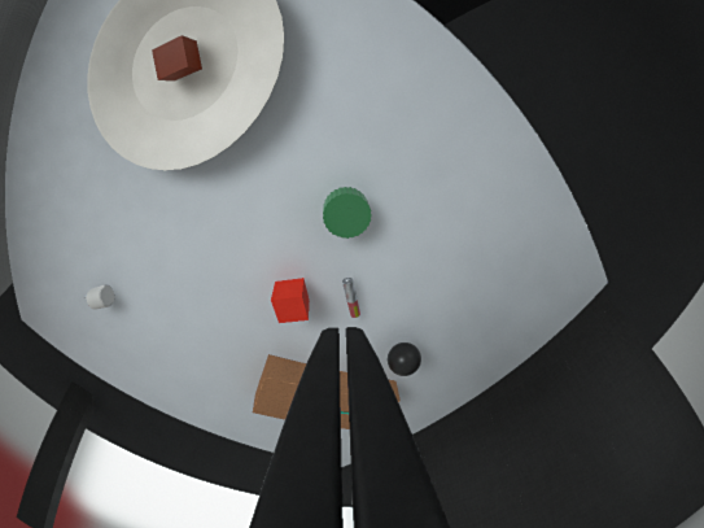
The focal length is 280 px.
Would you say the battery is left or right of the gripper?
right
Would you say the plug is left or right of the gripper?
left
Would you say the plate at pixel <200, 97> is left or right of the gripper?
left
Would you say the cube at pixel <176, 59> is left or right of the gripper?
left
